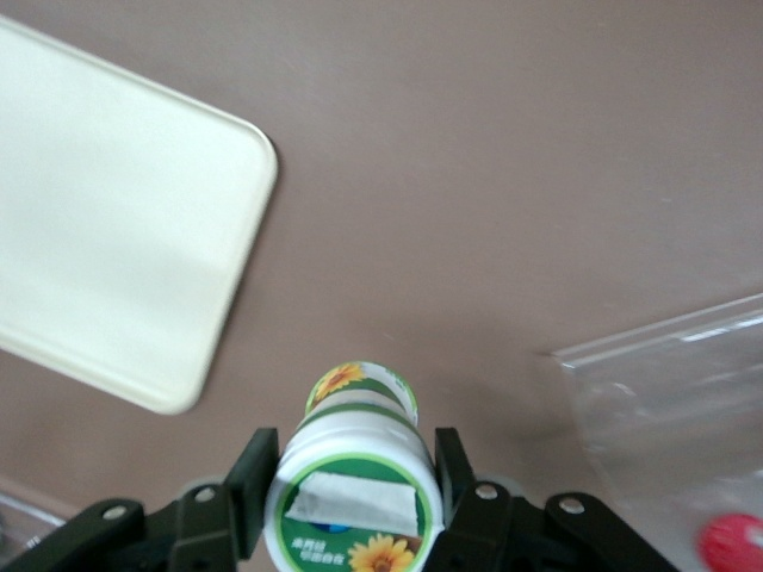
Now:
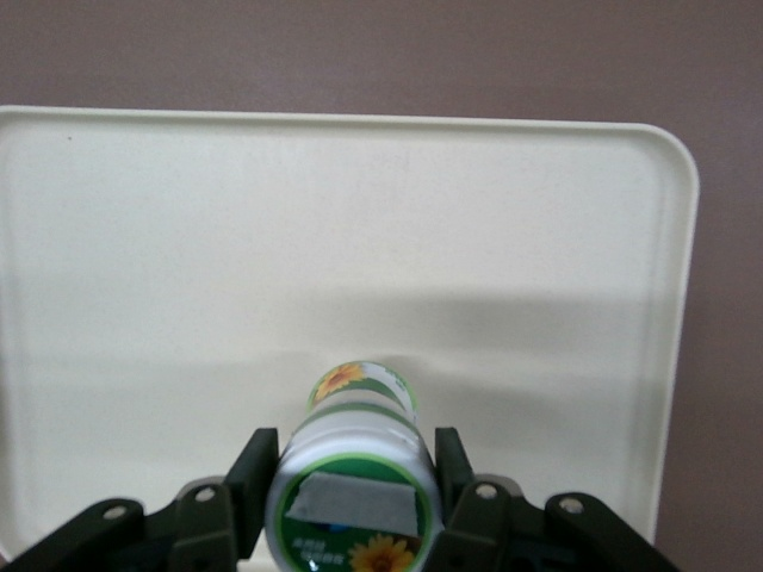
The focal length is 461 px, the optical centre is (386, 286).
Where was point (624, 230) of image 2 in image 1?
[238, 188]
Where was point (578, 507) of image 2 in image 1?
on the gripper
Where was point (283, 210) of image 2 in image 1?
[35, 96]
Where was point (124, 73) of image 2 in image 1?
out of view
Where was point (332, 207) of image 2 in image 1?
[66, 107]
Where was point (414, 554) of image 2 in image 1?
moved
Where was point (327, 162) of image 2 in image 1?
[70, 77]
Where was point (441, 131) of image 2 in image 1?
[144, 85]
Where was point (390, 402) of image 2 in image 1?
moved
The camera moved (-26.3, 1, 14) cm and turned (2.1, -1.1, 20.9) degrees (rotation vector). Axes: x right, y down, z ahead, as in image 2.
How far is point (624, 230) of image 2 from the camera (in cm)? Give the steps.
Same point in image 1: (238, 188)
Lens distortion: small
With the camera's turn undone = (238, 188) rotated by (-2.1, 1.1, -20.9) degrees = (226, 263)
Disparity in x = 226 − 624 = -398 px
Pixels from centre = 226 − 386 = -160 px
Depth = (focal length × move right − pixels from centre × move ahead) ÷ disparity = (461 × (-26.3) − (-160) × 14) ÷ (-398) = (-12124.3 − (-2240)) ÷ (-398) = -9884.3 ÷ (-398) = 24.8 cm
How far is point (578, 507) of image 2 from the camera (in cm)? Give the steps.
Same point in image 1: it moves with the camera, so can't triangulate
Estimated depth ≈ 9.6 cm
